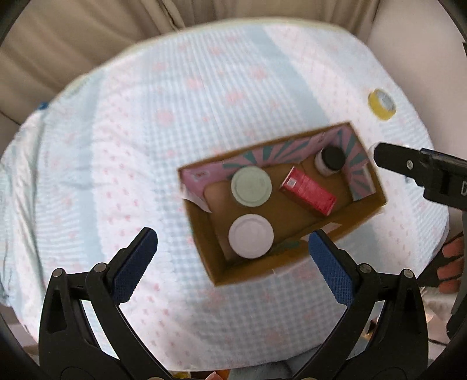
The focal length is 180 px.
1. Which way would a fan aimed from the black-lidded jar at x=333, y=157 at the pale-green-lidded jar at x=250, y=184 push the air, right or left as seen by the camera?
left
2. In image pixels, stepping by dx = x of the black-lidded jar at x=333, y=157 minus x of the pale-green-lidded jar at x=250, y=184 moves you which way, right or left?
right
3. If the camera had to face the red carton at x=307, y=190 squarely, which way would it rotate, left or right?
right
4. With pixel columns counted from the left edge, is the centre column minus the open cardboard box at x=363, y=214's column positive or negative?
negative
